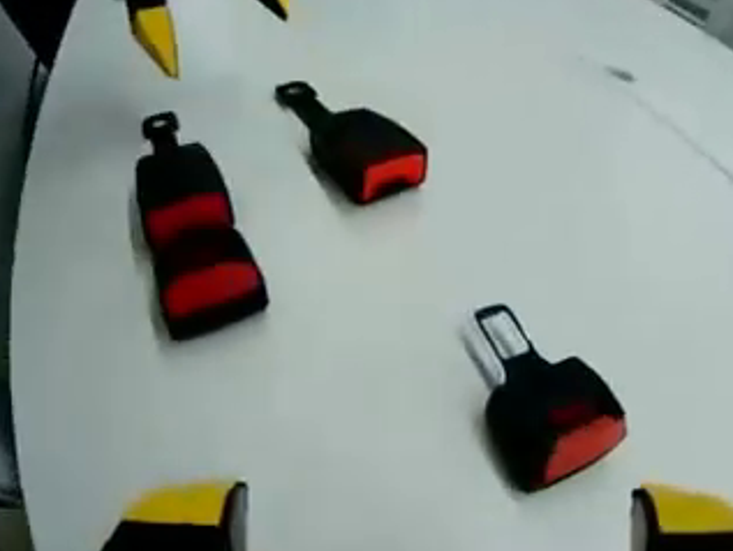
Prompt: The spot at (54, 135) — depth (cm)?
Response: 32.4

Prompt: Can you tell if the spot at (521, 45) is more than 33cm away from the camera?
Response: Yes.

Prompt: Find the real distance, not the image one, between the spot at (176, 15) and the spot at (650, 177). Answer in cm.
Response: 54.0

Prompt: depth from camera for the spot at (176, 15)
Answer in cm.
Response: 49.9

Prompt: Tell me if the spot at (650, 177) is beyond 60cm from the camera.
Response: No.

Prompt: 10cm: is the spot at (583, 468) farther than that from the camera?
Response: Yes.

